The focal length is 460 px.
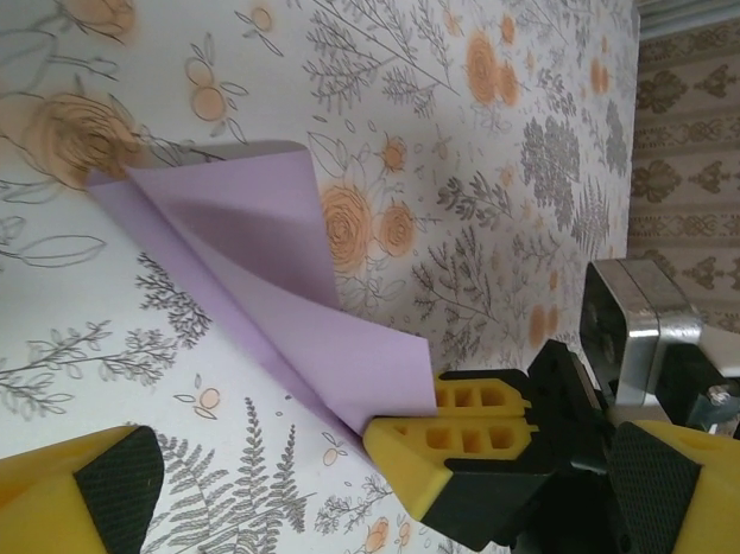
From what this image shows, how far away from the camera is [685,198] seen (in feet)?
2.22

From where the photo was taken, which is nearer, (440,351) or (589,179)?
(440,351)

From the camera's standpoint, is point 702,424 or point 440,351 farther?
point 440,351

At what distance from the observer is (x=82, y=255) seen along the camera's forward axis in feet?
0.43

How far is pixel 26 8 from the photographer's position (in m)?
0.12

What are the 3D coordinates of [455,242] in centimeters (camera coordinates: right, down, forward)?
(5.4, -2.2, 29.0)

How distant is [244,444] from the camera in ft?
0.58

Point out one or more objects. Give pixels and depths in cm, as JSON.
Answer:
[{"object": "paper", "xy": [265, 286], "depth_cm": 16.2}]

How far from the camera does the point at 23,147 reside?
0.390 ft

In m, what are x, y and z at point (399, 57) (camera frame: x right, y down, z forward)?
(0.015, -0.113, 0.237)

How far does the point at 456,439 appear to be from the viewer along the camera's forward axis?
0.17 meters

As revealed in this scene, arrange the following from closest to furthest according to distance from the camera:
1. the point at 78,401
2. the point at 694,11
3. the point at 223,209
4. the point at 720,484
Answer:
1. the point at 720,484
2. the point at 78,401
3. the point at 223,209
4. the point at 694,11

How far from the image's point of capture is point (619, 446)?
0.296 ft

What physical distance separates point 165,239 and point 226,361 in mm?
49

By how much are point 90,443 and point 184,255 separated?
80 millimetres

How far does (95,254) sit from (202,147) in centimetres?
4.9

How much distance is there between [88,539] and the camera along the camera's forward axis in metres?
0.07

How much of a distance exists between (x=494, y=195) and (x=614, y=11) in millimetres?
416
